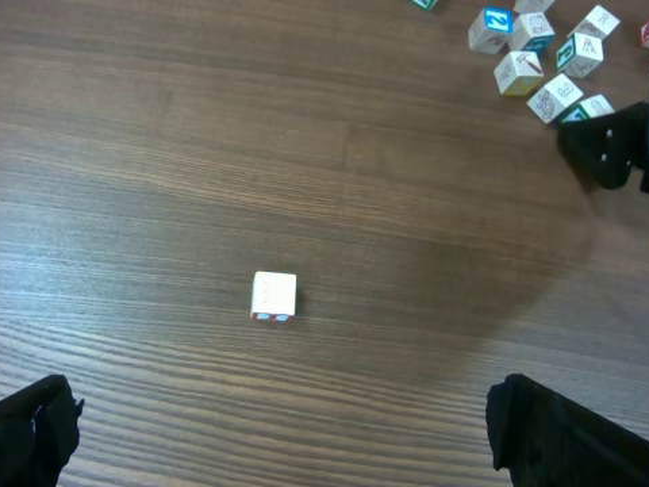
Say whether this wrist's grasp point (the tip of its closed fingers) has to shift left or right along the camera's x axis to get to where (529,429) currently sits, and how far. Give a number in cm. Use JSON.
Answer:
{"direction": "right", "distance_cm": 4.8}

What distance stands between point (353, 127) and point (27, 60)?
29.9 cm

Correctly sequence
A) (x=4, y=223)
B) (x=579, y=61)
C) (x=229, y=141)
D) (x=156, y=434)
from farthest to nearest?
(x=579, y=61) > (x=229, y=141) > (x=4, y=223) > (x=156, y=434)

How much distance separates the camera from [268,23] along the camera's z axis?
0.44 metres

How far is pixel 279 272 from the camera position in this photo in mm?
350

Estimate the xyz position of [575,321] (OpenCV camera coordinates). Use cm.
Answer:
(21.4, 6.7, 39.2)

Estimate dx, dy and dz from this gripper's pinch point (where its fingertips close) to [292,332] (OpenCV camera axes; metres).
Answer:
(-0.016, 0.034, 0.242)

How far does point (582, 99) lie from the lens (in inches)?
19.08

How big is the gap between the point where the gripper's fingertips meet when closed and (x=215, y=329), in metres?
0.24

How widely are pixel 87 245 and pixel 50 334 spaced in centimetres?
7.0

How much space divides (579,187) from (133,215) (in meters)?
0.41

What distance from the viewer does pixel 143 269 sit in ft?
1.07

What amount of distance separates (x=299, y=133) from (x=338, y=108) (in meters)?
0.05

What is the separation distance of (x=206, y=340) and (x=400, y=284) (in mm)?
163

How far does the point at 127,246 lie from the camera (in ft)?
1.08

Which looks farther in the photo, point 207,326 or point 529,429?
point 207,326

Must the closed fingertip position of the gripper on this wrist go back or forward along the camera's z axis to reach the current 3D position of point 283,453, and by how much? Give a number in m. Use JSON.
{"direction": "forward", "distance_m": 0.212}

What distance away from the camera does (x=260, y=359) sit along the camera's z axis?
1.065 feet

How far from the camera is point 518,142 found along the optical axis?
0.45 meters

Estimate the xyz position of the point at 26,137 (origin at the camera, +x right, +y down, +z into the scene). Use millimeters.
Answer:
(-247, -88, 342)

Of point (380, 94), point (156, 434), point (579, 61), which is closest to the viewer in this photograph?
point (156, 434)

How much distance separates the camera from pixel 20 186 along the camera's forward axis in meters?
0.33

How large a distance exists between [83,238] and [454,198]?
1.045 ft

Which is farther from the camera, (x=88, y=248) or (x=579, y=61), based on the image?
(x=579, y=61)

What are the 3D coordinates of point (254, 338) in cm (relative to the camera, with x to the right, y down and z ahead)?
(-5.3, 7.2, 32.9)

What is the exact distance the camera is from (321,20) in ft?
1.48
